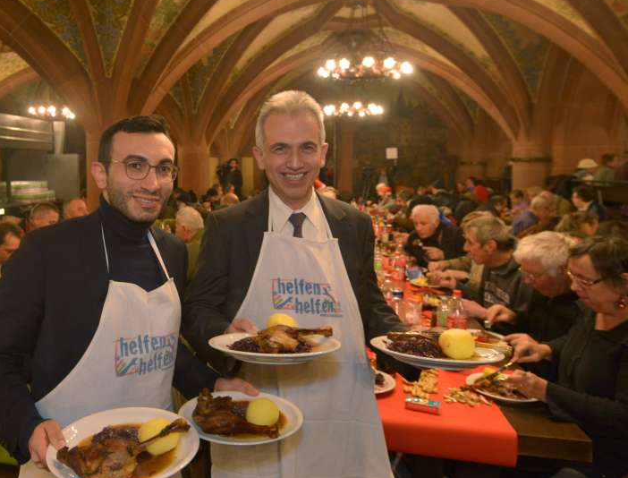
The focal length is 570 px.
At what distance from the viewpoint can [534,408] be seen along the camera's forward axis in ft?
7.80

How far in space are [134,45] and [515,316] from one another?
764cm

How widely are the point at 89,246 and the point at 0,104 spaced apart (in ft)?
57.0

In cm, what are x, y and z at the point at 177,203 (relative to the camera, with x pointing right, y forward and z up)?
(-234, 991, 61)

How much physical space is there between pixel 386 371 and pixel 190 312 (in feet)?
4.06

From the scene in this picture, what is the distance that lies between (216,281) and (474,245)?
2.67 m

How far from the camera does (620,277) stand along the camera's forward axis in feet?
7.58

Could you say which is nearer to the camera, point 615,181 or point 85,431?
point 85,431

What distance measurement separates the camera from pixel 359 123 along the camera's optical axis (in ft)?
78.7

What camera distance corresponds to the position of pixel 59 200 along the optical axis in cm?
1287

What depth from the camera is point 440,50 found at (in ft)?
47.1

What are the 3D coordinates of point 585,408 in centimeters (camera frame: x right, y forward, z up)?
(107, 222, -67)

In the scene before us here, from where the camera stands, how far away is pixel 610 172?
10.7 m

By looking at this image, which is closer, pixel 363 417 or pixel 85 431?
pixel 85 431

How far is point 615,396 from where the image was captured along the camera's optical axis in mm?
2304

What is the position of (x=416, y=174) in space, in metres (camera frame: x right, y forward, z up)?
(4.30, 23.93, 2.72)

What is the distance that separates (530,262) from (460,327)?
1.90 ft

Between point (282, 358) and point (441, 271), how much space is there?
4.30 m

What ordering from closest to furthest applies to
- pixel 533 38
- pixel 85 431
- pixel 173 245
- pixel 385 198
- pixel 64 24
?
pixel 85 431, pixel 173 245, pixel 64 24, pixel 533 38, pixel 385 198

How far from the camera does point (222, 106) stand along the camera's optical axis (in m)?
15.7

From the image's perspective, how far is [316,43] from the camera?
17435mm

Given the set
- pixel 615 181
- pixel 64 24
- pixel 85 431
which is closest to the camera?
pixel 85 431

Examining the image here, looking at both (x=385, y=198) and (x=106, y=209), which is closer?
(x=106, y=209)
